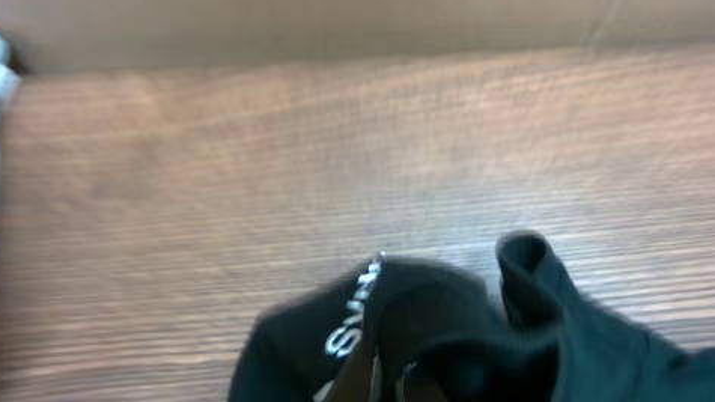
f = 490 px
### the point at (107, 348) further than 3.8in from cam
yes

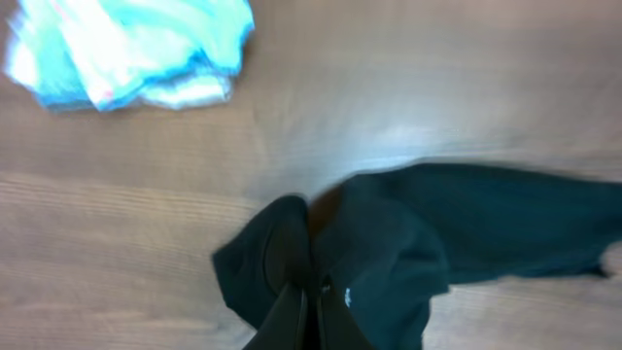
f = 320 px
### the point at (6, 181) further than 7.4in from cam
yes

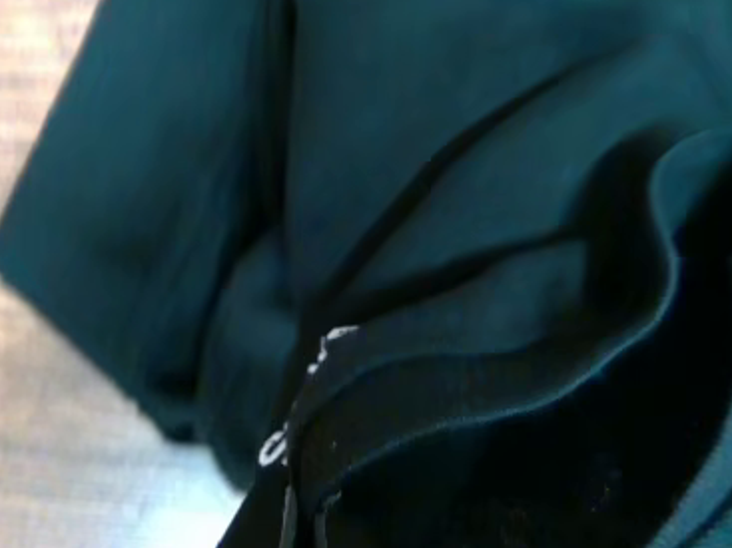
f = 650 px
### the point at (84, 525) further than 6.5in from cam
yes

